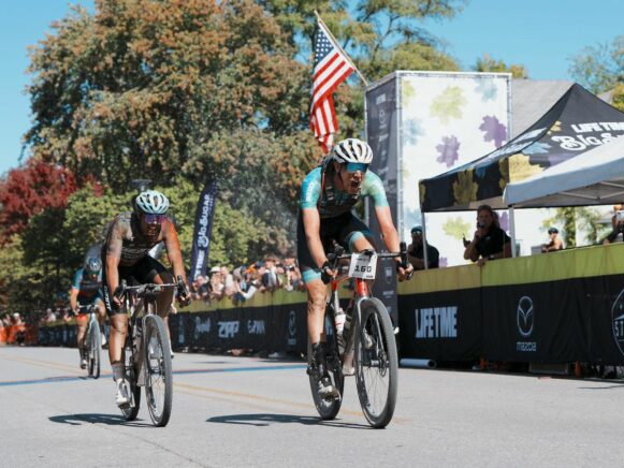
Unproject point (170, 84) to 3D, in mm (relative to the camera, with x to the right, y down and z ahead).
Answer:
(-5283, -5584, 46173)

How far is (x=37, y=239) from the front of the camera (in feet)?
186

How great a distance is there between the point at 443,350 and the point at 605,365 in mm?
4240

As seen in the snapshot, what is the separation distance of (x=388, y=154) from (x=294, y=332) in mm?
3956

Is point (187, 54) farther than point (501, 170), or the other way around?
point (187, 54)

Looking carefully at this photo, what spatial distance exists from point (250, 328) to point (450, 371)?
429 inches

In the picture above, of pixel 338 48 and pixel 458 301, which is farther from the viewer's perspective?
pixel 338 48

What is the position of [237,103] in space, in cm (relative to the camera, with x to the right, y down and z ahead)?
(-284, -500, 4751)

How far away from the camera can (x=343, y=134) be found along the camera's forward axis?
51.3 metres

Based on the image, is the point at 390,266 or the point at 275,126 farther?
the point at 275,126

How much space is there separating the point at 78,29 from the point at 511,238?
1372 inches

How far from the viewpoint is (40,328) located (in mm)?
59509

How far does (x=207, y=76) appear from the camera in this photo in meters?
46.7

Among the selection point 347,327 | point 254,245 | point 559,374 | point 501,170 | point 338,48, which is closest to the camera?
point 347,327

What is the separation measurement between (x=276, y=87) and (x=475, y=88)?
26784 mm

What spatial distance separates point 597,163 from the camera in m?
15.8

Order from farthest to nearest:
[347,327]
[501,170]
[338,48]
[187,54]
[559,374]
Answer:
[187,54] → [338,48] → [501,170] → [559,374] → [347,327]

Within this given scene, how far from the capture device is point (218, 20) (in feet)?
160

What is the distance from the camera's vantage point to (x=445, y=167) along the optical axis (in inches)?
866

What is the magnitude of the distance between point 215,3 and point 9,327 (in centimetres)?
3567

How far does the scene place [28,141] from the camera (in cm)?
5085

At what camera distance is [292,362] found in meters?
22.2

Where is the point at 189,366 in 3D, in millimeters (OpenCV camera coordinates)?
(-2136, 2314, 21616)
